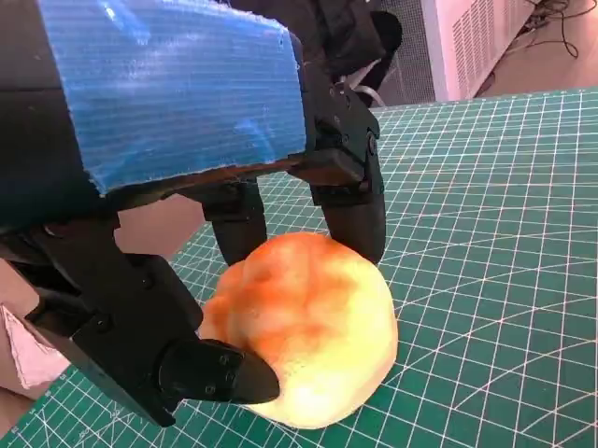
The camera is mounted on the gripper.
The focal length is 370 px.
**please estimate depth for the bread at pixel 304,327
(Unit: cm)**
12.4 centimetres

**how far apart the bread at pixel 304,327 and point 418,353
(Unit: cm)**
5.2 centimetres

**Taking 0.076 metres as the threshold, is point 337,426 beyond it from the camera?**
yes

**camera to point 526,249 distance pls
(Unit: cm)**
16.2 centimetres

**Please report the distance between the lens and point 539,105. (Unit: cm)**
24.3 centimetres

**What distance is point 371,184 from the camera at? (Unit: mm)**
124 millimetres

